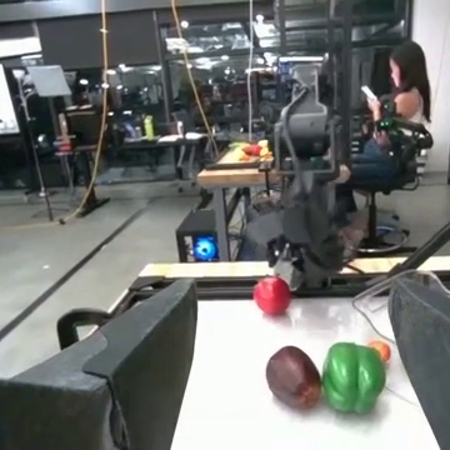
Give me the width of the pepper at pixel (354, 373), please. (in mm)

Just about 76mm.

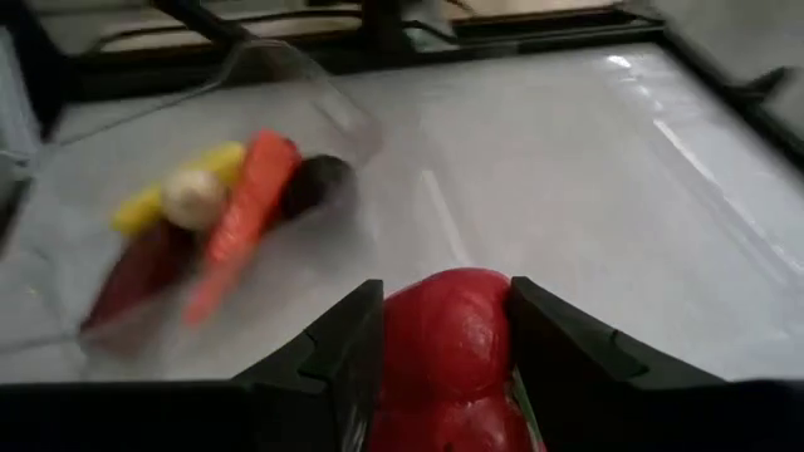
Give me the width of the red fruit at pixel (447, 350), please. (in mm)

Just about 28mm.

